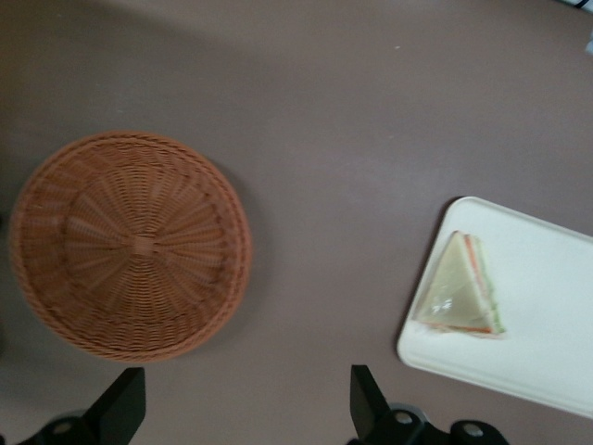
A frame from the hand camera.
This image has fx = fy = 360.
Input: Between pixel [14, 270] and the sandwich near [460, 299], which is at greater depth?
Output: the sandwich near [460, 299]
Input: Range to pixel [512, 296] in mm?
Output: roughly 540 millimeters
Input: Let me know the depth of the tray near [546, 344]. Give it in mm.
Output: roughly 550 millimeters
